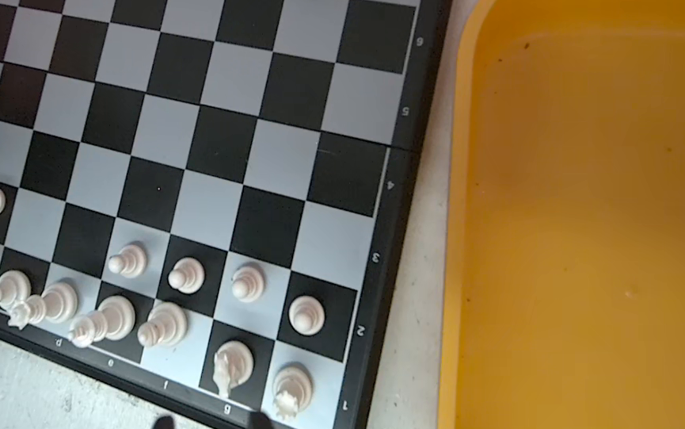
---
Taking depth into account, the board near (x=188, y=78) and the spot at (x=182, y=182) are 0.051 metres apart.
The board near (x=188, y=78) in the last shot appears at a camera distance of 0.264 metres.
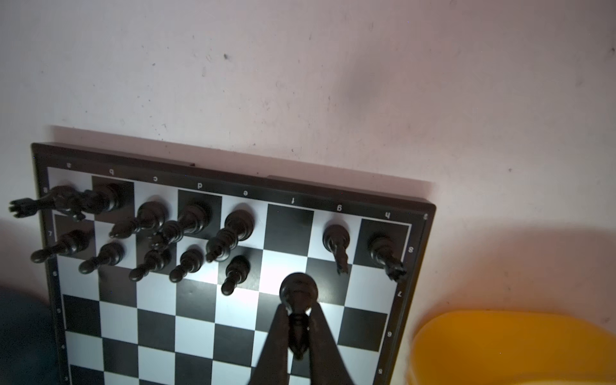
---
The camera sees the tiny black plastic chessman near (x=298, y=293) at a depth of 0.098 metres.
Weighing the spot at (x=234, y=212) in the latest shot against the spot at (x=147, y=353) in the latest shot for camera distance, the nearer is the spot at (x=234, y=212) in the latest shot.
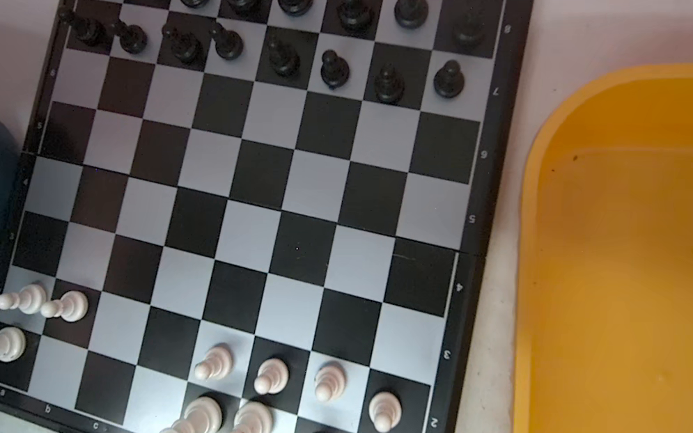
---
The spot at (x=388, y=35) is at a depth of 0.255 metres.
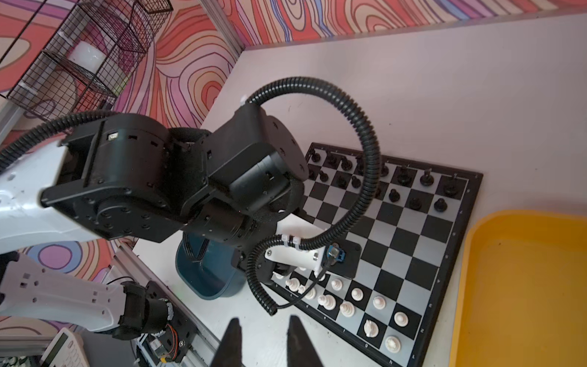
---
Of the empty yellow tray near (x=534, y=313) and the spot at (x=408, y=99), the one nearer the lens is the empty yellow tray near (x=534, y=313).
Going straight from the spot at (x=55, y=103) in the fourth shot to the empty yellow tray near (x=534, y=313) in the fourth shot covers 0.884 metres.
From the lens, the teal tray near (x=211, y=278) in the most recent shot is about 0.515 metres away.
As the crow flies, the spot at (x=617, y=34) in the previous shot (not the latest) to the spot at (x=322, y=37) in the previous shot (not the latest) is 0.159 metres.
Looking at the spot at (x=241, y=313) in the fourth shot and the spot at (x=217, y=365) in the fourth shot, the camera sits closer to the spot at (x=217, y=365) in the fourth shot.
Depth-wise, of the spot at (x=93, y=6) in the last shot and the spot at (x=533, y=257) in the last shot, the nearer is the spot at (x=533, y=257) in the last shot.
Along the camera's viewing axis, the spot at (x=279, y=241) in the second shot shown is 0.150 metres out.
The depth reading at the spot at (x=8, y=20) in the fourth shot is 0.434 metres.
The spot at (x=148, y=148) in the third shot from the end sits 0.162 metres from the camera.
